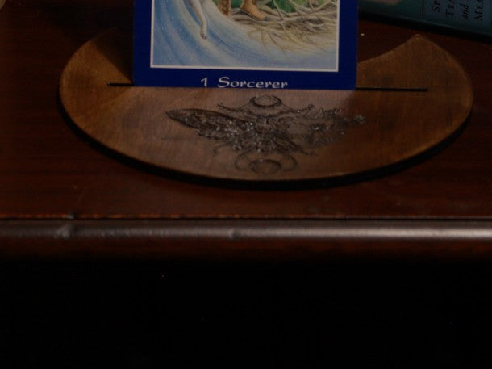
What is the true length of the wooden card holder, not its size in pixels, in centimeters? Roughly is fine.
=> 12cm.
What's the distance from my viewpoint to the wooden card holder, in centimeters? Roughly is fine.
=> 53cm.
